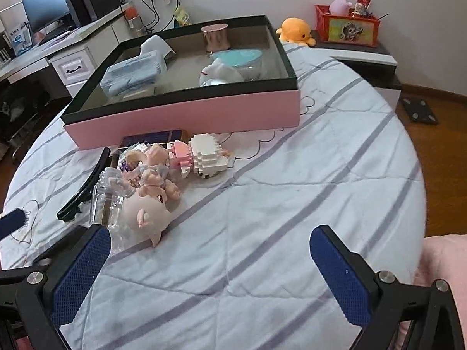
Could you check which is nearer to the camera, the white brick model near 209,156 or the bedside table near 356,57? white brick model
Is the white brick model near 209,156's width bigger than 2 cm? Yes.
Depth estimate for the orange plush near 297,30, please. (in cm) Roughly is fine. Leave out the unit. 94
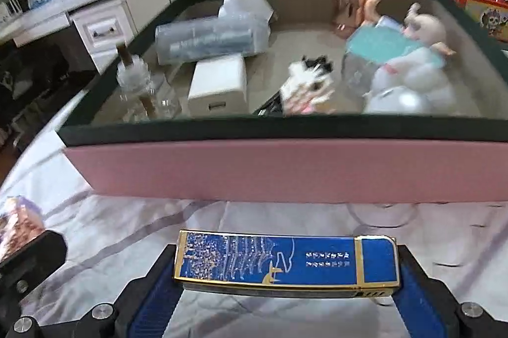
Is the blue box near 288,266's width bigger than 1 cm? Yes.
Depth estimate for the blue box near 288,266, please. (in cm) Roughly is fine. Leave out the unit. 10
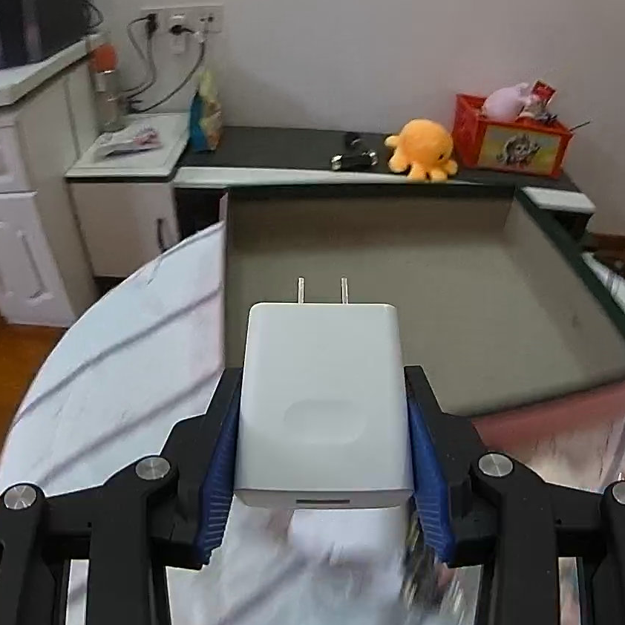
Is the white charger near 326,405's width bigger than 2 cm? Yes.
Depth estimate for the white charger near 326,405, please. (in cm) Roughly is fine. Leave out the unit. 10
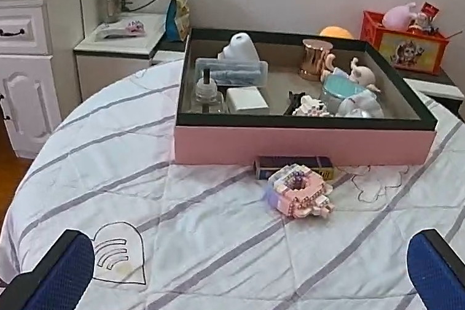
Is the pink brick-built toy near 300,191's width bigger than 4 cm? Yes.
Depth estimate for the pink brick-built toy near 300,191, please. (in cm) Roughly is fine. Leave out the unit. 33
